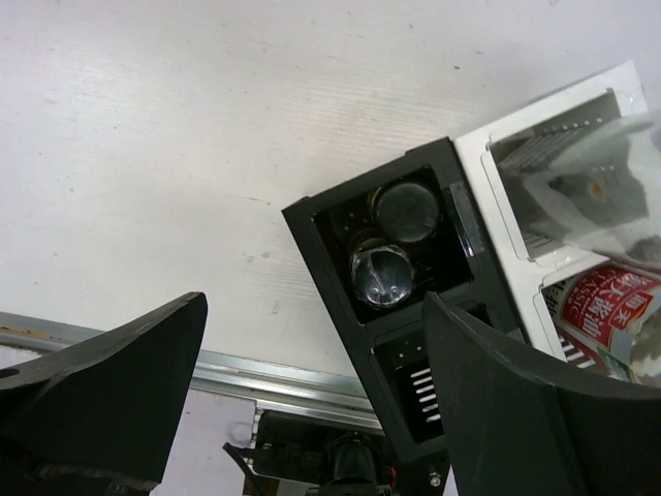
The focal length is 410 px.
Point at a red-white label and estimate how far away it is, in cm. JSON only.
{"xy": [609, 297], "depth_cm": 22.5}
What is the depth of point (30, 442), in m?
0.063
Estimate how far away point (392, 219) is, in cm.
24.0
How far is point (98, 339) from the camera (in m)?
0.095
